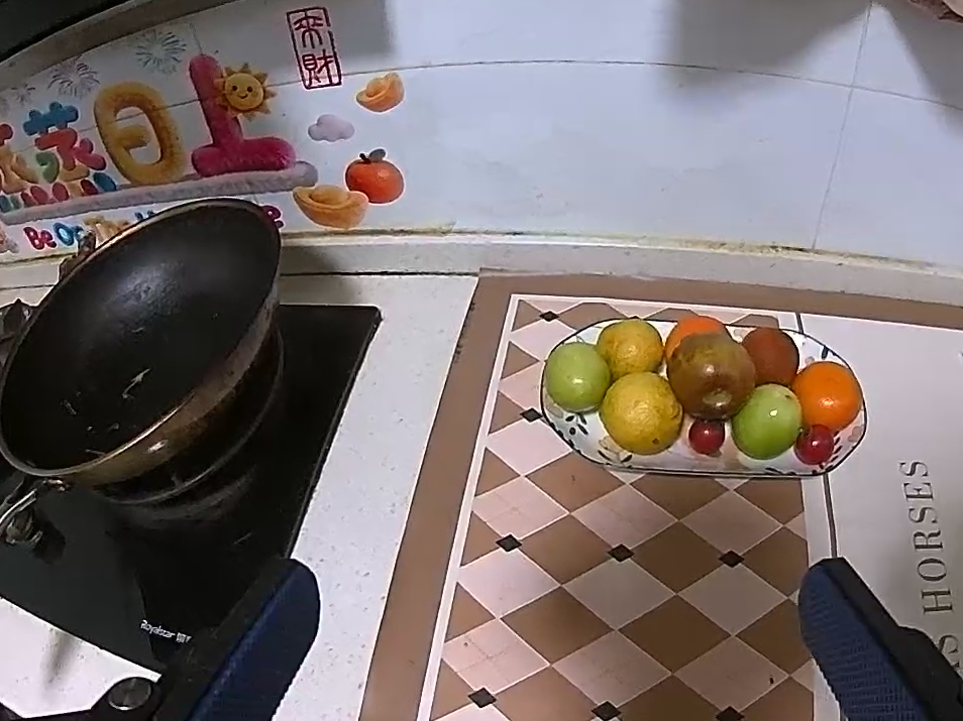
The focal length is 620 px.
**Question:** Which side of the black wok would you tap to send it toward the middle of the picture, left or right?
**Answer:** left

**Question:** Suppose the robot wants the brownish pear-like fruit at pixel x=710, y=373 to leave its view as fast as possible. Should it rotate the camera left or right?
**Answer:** left

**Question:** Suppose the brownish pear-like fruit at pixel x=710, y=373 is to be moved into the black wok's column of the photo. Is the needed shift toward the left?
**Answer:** yes

